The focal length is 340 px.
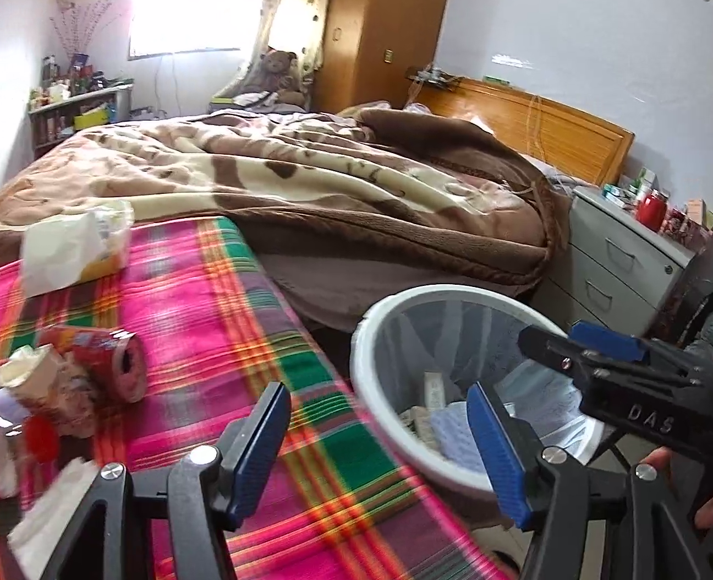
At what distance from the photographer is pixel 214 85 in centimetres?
205.2

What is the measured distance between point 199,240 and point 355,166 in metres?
0.48

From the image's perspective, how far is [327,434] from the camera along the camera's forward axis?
8.26 inches

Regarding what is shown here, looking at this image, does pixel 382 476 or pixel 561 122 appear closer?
pixel 382 476

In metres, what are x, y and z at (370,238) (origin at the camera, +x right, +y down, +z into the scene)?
(0.023, -0.085, 0.564)

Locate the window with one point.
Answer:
[185,22]

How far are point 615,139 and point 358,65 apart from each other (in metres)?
1.47

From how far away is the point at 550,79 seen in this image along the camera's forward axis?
1.16 m

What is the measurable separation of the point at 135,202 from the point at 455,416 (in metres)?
0.62

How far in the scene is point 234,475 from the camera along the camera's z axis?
0.234ft

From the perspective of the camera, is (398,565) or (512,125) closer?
(398,565)

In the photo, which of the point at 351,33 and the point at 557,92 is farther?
the point at 351,33

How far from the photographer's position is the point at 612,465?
67.2 cm

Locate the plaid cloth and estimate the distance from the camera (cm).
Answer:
(207, 317), 27.8 cm

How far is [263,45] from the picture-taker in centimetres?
191.0

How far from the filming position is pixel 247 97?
200.5 centimetres

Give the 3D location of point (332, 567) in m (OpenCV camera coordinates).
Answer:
(-0.016, 0.147, 0.136)

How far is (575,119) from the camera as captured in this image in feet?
3.38

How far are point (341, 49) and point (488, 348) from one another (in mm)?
2191
